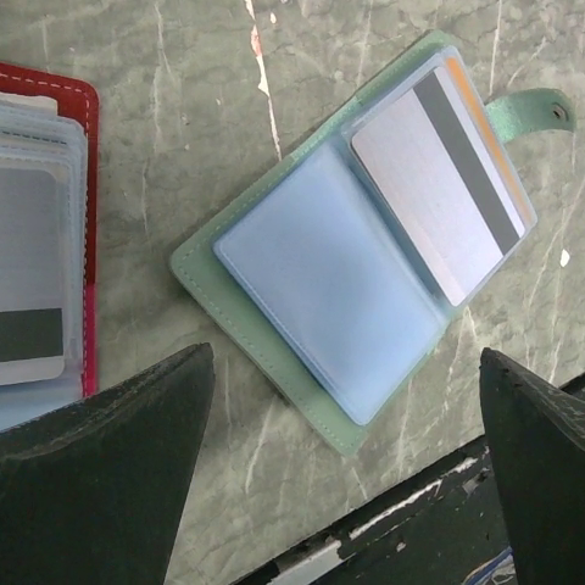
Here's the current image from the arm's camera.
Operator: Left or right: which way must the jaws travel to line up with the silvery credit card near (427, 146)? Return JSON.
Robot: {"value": "right"}
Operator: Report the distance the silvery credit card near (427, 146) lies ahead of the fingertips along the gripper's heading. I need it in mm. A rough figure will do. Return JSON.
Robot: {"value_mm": 99}
